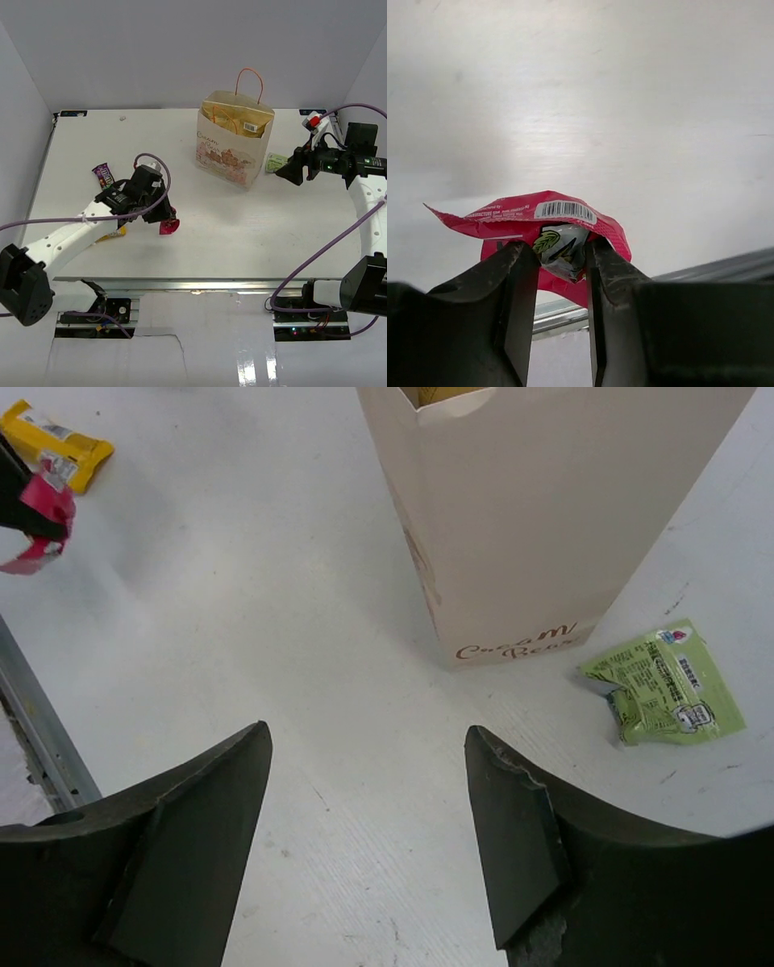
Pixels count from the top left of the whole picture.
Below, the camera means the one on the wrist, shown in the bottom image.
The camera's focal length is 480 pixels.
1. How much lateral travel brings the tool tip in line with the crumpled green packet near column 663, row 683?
The off-center distance of the crumpled green packet near column 663, row 683 from the gripper centerline is 21 cm right.
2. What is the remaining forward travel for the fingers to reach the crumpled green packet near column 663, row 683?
To be level with the crumpled green packet near column 663, row 683, the gripper must still advance 14 cm.
